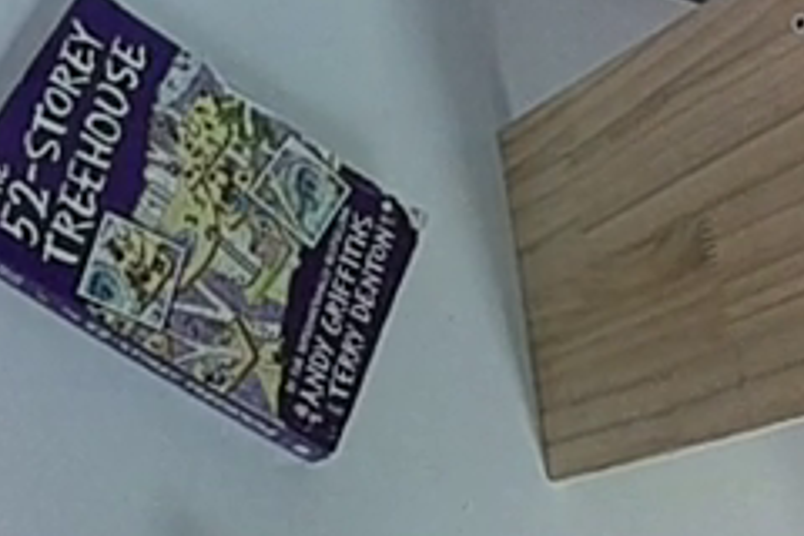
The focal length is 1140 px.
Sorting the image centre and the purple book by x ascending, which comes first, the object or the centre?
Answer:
The object
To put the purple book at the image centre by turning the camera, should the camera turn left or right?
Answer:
Left
